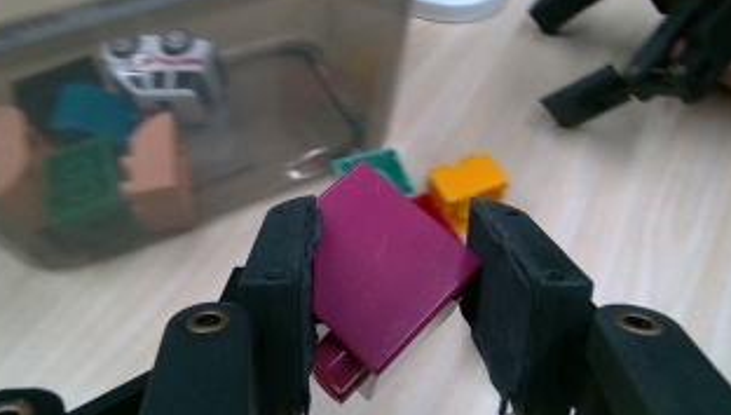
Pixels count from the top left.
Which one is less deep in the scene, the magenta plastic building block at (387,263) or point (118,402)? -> Point (118,402)
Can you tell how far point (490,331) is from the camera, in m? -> Approximately 0.09 metres
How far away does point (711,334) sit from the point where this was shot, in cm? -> Approximately 22 centimetres
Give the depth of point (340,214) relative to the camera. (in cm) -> Approximately 12 centimetres
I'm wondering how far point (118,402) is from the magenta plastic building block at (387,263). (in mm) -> Approximately 55 millimetres
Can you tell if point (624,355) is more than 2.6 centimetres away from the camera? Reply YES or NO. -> YES
